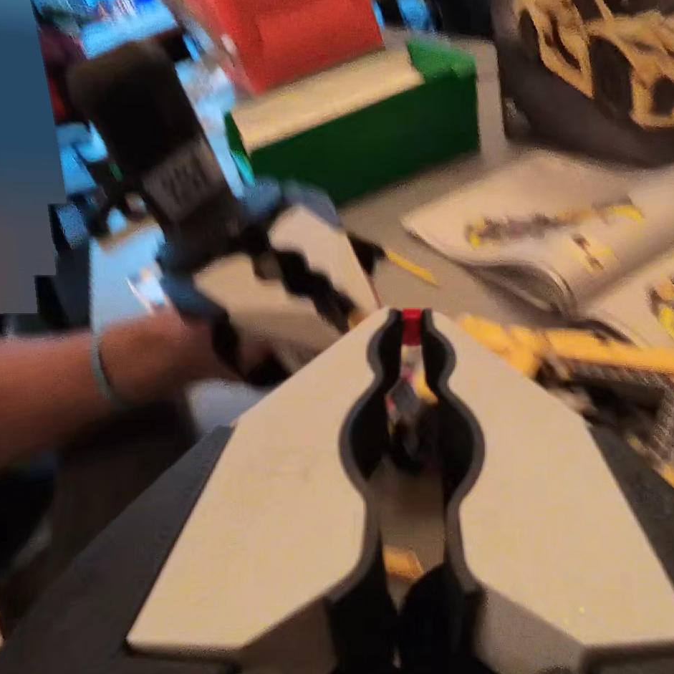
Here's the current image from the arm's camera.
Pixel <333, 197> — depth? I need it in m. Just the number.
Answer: 0.698
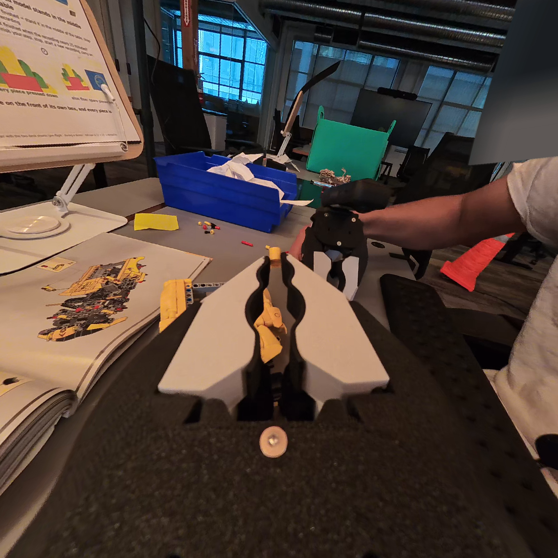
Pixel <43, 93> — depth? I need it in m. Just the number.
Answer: 0.289
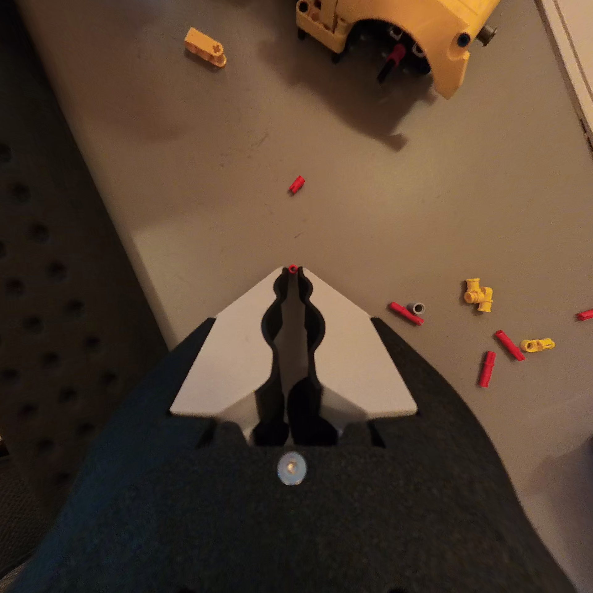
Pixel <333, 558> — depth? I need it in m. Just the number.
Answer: 0.039
